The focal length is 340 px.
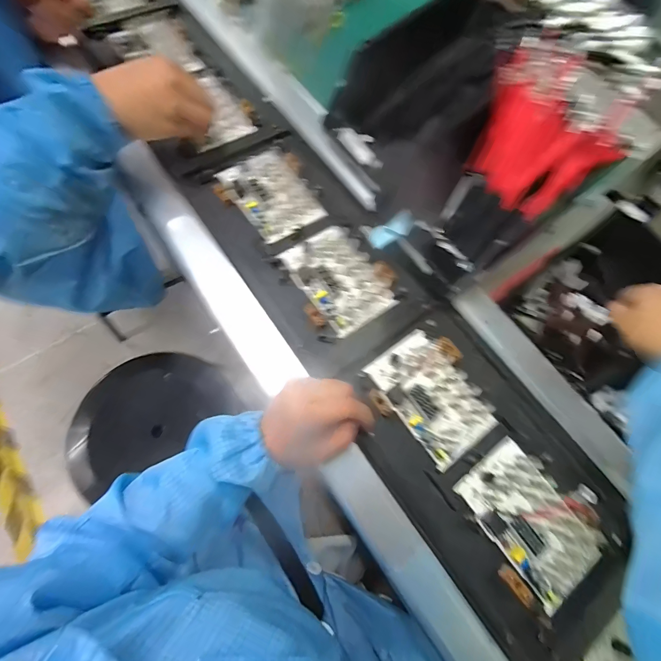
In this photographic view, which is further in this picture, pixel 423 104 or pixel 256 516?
pixel 256 516

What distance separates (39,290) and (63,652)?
653 mm

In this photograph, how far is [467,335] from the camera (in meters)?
0.426

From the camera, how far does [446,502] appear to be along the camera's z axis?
352 millimetres

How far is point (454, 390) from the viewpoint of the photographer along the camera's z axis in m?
0.388

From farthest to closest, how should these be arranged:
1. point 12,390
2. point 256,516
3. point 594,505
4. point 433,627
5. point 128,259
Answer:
point 12,390
point 128,259
point 256,516
point 594,505
point 433,627

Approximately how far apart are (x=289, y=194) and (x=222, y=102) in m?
0.209

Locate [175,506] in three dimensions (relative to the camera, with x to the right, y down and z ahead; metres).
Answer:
(-0.145, 0.165, 0.318)

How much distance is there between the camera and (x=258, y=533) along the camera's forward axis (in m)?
0.482

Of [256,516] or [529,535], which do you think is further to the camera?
[256,516]

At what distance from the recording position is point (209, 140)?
496 mm

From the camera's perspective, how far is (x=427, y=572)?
1.082ft

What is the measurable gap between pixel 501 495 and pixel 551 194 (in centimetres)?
34.3

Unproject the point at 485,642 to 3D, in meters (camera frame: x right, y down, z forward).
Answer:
(0.144, 0.291, 0.316)

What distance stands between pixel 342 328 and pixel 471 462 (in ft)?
0.680

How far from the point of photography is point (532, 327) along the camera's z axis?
0.496 m

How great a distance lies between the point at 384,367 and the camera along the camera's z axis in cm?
39.5

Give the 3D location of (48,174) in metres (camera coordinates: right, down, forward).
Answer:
(-0.294, -0.163, 0.353)

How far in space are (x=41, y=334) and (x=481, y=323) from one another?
4.462 ft

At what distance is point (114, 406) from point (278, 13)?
0.735 m

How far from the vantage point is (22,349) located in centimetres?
112.2

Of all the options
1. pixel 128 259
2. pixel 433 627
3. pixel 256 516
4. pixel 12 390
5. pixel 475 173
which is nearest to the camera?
pixel 433 627
